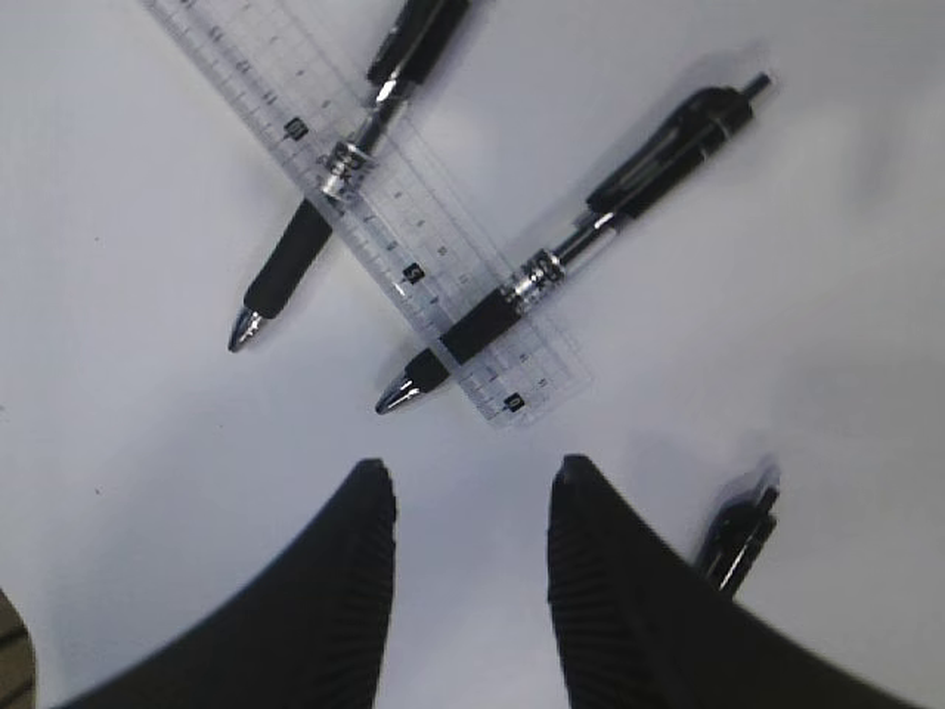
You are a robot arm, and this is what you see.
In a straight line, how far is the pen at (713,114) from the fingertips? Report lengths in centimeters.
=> 13.3 cm
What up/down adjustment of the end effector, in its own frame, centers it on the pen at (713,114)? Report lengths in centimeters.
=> 4.3 cm up
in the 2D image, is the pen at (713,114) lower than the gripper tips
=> no
